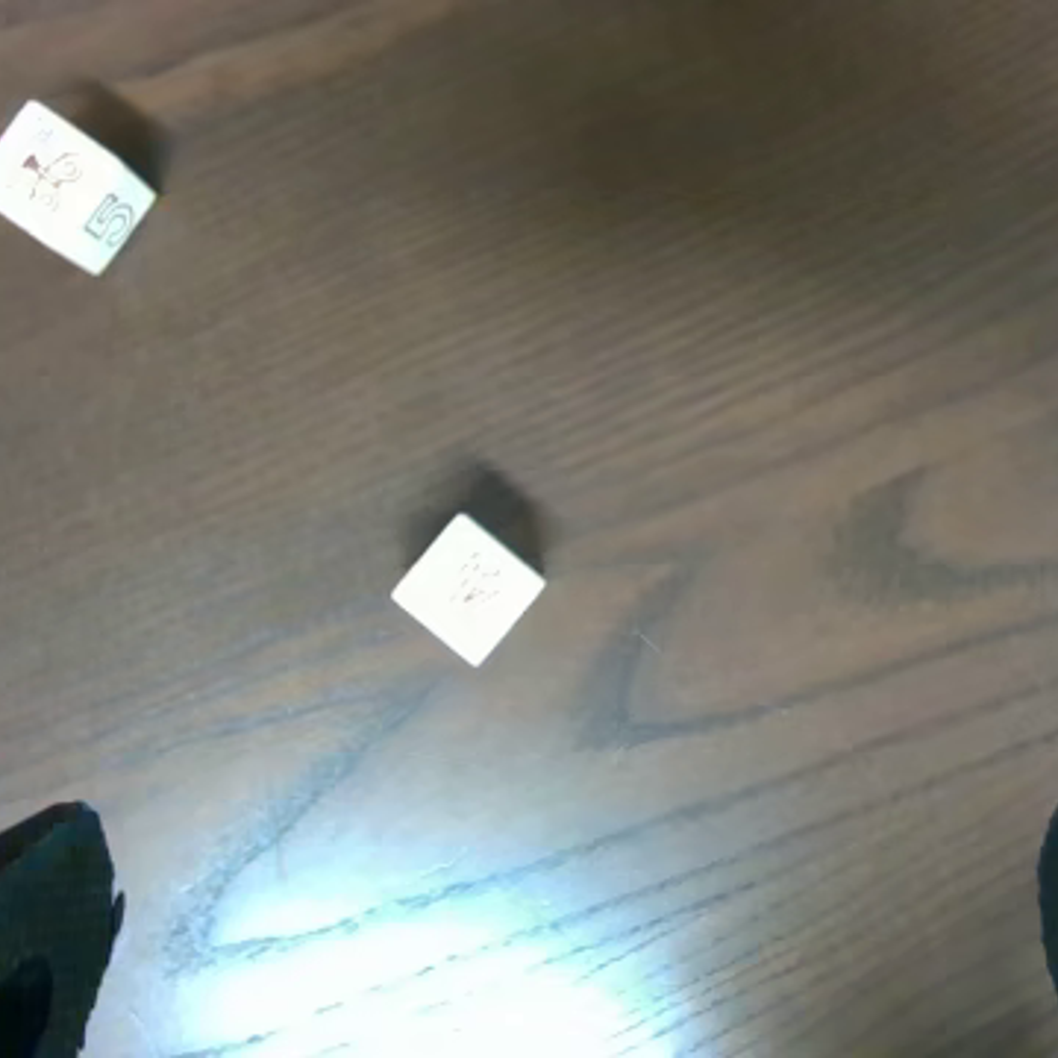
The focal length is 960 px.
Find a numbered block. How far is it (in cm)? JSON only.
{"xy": [51, 180], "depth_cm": 25.4}
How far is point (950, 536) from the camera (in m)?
0.293
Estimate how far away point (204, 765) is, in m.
0.282
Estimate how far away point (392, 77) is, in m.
0.290
